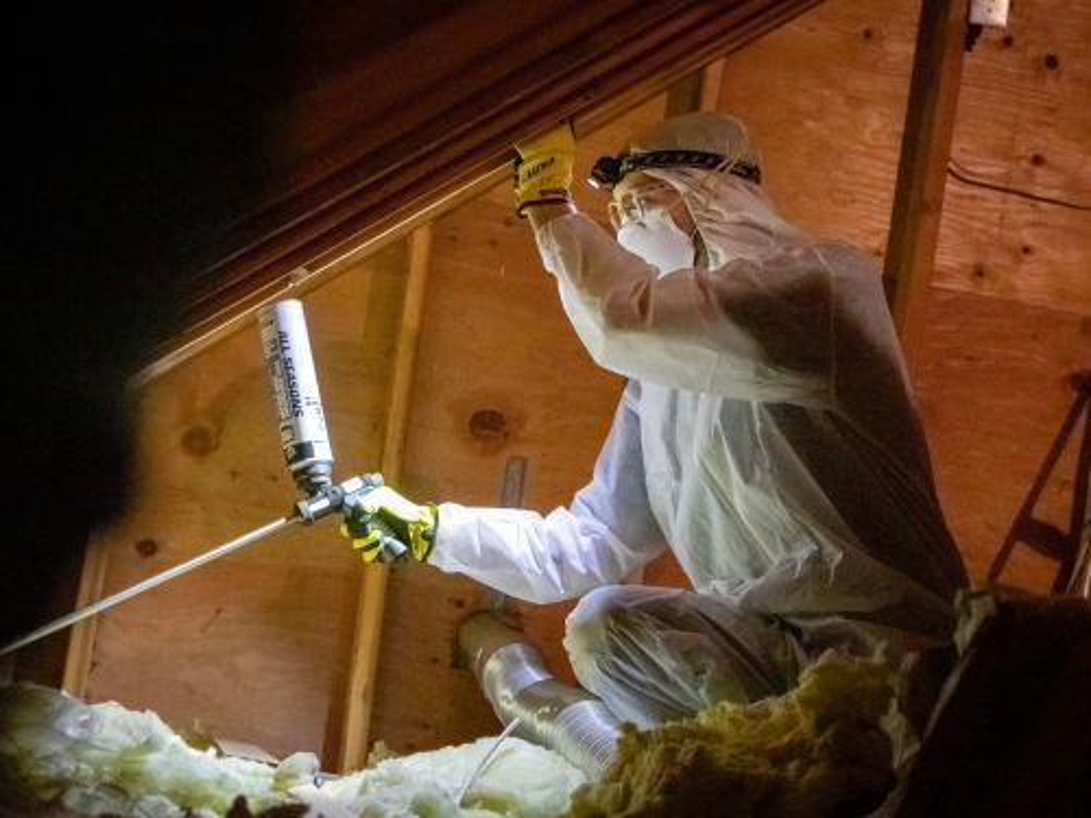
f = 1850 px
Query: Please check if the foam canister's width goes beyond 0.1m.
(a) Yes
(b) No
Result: (b)
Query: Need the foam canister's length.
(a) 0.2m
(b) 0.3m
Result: (b)
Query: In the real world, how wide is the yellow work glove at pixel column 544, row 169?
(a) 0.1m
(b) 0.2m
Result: (a)
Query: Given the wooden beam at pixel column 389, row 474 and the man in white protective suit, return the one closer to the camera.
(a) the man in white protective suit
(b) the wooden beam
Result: (a)
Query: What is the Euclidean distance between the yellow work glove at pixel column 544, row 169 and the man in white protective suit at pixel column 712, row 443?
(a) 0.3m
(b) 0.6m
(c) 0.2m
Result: (b)
